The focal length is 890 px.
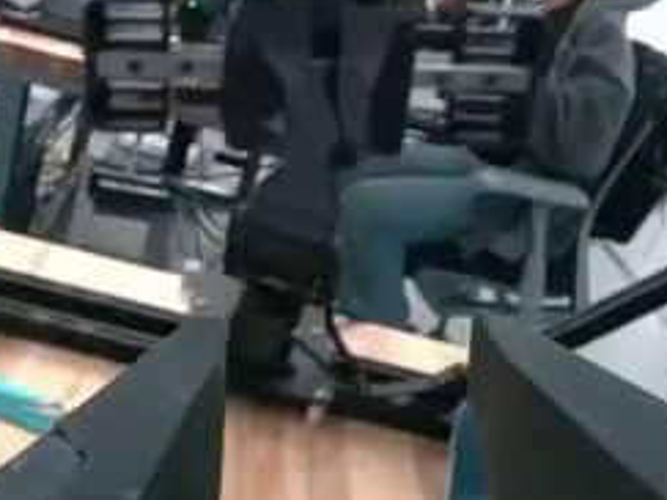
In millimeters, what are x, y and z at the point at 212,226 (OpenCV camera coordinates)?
(-417, -82, 3013)

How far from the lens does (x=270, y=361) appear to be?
2.363 feet

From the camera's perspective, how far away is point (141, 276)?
84.2 centimetres

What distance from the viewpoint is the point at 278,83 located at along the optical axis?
0.34 metres

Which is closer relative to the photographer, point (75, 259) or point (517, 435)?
point (517, 435)

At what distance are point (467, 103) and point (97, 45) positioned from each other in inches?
6.17

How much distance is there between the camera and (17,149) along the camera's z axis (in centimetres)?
184.4

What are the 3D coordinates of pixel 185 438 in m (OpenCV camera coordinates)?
(-0.013, 0.016, 0.077)

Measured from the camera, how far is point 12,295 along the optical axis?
73.7cm

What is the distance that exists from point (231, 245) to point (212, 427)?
0.60m

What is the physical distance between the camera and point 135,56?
0.35 metres

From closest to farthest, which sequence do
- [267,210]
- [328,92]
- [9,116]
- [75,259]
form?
[328,92] → [267,210] → [75,259] → [9,116]

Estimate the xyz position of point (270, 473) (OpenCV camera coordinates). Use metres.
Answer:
(-0.046, 0.158, 0.638)

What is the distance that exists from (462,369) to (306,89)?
1.513 feet

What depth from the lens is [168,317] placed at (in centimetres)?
76.2

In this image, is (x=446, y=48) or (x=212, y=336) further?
(x=446, y=48)

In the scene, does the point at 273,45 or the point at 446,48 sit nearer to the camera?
the point at 273,45

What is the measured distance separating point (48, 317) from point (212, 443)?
65.5cm

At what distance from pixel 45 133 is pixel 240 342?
5.356ft

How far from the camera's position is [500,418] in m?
0.10

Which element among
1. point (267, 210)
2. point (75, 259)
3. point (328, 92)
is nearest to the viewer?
point (328, 92)

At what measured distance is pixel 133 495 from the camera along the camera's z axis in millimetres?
63

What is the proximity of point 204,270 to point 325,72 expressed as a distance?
1.769ft
